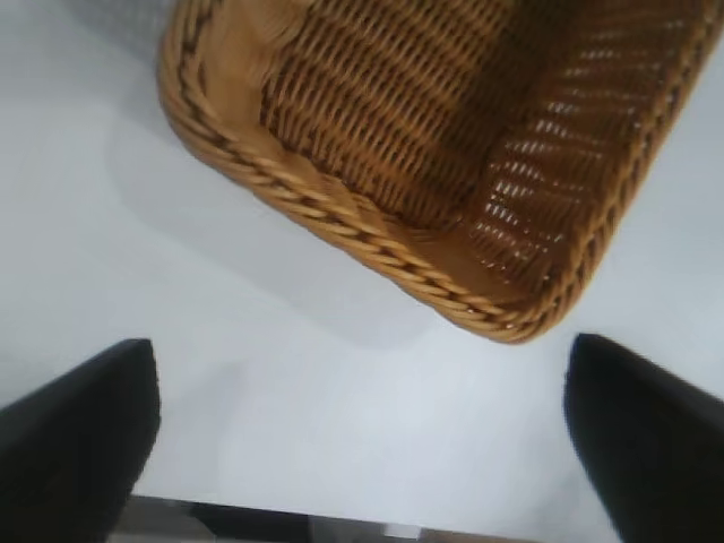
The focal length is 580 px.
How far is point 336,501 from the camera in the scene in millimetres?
314

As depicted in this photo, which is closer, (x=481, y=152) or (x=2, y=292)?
(x=2, y=292)

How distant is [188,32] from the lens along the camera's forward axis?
6.90 inches

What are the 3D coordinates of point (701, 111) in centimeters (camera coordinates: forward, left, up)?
(36.5, -20.6, 9.0)

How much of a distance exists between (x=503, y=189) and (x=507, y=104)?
4.3 cm

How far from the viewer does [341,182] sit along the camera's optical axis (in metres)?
0.273

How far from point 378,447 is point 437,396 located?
4.2cm

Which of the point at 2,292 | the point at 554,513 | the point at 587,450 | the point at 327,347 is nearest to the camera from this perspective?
the point at 587,450

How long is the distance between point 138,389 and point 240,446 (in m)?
0.188

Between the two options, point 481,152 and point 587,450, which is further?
point 481,152

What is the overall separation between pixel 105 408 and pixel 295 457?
8.41 inches

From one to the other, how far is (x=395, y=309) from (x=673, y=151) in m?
0.207

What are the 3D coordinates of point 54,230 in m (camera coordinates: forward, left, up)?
(0.238, 0.127, 0.011)

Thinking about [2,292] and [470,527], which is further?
[470,527]

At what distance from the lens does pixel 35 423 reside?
8.3 cm

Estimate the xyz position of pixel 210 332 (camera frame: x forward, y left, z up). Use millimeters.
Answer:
(270, 73, -35)

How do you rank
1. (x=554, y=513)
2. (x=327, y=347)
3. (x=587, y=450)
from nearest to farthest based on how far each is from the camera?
(x=587, y=450), (x=327, y=347), (x=554, y=513)

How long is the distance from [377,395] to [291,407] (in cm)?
4.6

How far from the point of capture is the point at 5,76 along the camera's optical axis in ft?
0.733

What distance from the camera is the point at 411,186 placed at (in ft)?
0.951

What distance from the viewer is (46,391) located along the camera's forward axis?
9.5 centimetres

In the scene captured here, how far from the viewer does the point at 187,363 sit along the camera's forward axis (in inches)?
10.57

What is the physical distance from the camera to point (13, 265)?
23.4 cm
